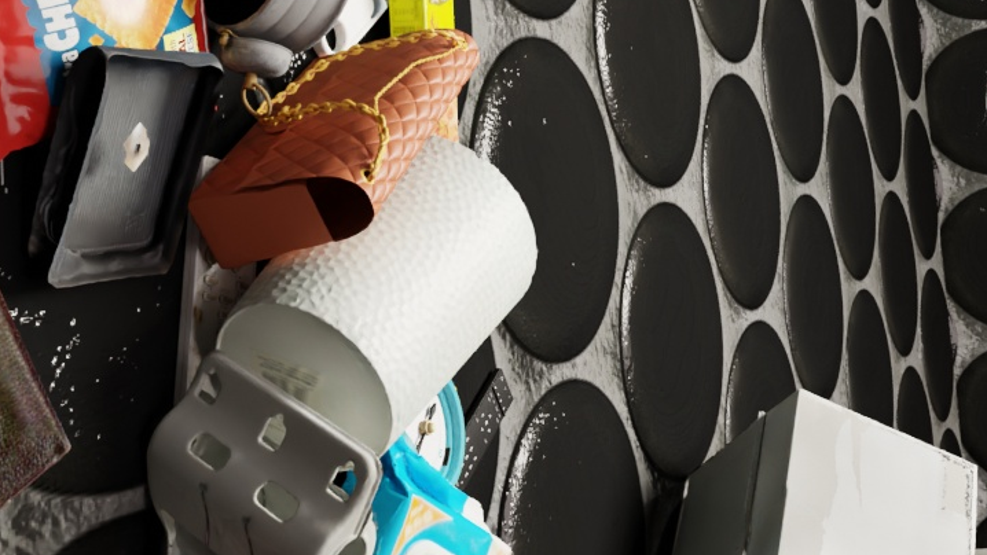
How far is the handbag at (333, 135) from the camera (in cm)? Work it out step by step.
Opposite edges: (218, 263), (471, 37)
Real size ≈ 18.8 cm
Size in the image = √((471 − 218)² + (263 − 37)²) = 339 px
Focal length ≈ 1260 px
Depth = focal length × real size ÷ size in the image = 1260 × 18.8 ÷ 339 = 69.9 cm
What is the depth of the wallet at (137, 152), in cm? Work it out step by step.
Opposite edges: (140, 49), (88, 285)
Real size ≈ 11.6 cm
Size in the image = √((140 − 88)² + (285 − 49)²) = 242 px
Depth = focal length × real size ÷ size in the image = 1260 × 11.6 ÷ 242 = 60.4 cm
